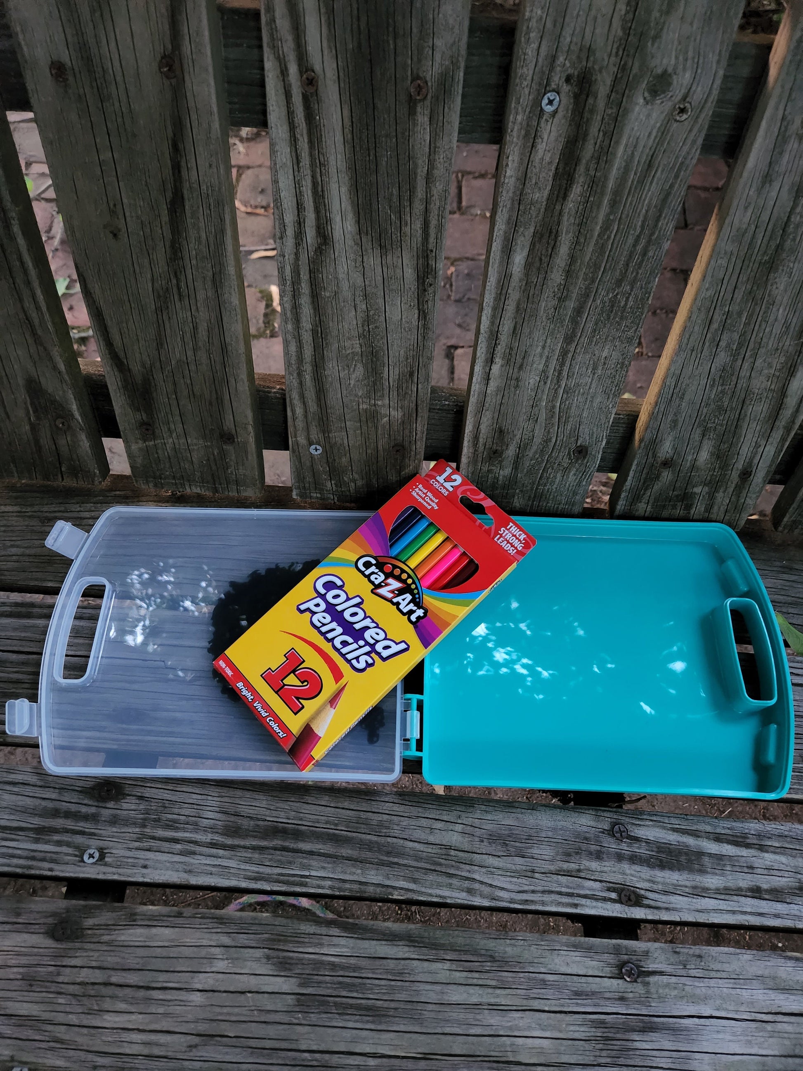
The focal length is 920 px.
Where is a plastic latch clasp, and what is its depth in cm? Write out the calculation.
Pixel: (411, 726)
Edges: (410, 757), (412, 693)
Size in pixels = sqrt((412 - 410)^2 + (757 - 693)^2) = 64 px
Real size: about 4.1 cm
Depth = focal length * real size / size in pixels = 920 * 4.1 / 64 = 58.9 cm
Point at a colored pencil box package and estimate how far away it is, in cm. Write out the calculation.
Pixel: (371, 612)
Edges: (259, 717), (487, 499)
Size in pixels = sqrt((487 - 259)^2 + (717 - 499)^2) = 315 px
Real size: about 20.2 cm
Depth = focal length * real size / size in pixels = 920 * 20.2 / 315 = 59.0 cm
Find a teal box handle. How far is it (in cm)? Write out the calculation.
Pixel: (733, 656)
Edges: (735, 599), (755, 710)
Size in pixels = sqrt((755 - 735)^2 + (710 - 599)^2) = 113 px
Real size: about 7.6 cm
Depth = focal length * real size / size in pixels = 920 * 7.6 / 113 = 61.9 cm
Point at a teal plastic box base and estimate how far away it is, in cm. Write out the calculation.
Pixel: (616, 668)
Edges: (426, 688), (782, 652)
Size in pixels = sqrt((782 - 426)^2 + (688 - 652)^2) = 358 px
Real size: about 24.0 cm
Depth = focal length * real size / size in pixels = 920 * 24.0 / 358 = 61.7 cm
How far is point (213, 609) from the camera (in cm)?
63.4
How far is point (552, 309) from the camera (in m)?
0.550
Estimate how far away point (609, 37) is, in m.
0.455
